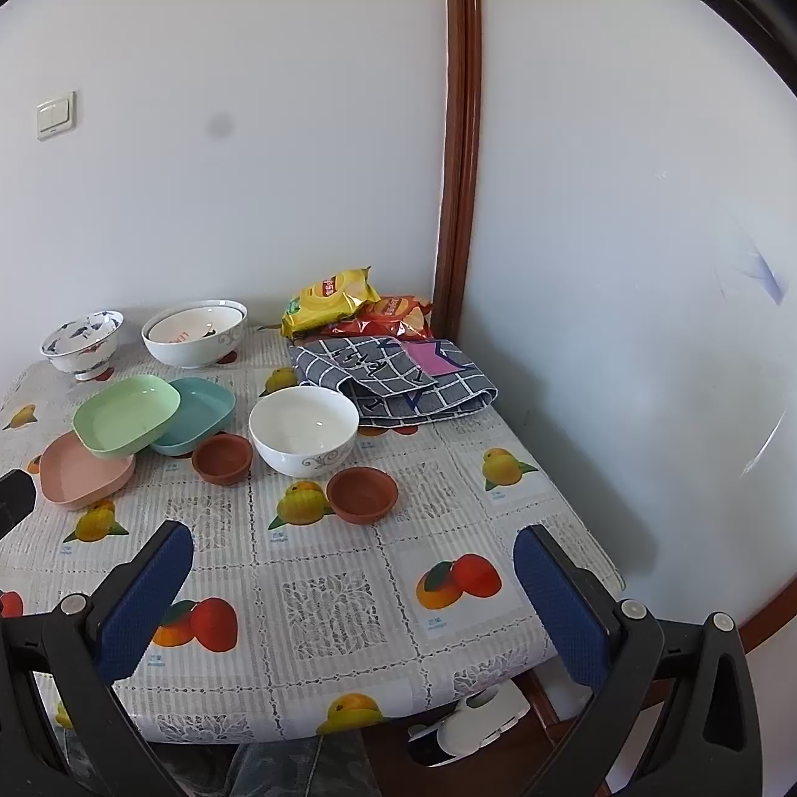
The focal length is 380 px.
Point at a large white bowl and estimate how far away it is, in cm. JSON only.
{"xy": [75, 338], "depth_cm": 60.9}
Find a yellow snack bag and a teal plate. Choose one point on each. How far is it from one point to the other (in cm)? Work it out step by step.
Yellow snack bag: at (338, 297), depth ≈ 63.6 cm
Teal plate: at (205, 411), depth ≈ 51.1 cm
Offset in the image plane ≈ 27.2 cm
Depth offset = 63.6 - 51.1 = 12.5 cm
Total distance = √(offset in the image plane² + depth offset²) = √(27.2² + 12.5²) = 29.9 cm
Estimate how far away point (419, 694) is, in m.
0.244
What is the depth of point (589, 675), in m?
0.059
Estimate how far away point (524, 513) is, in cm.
38.5
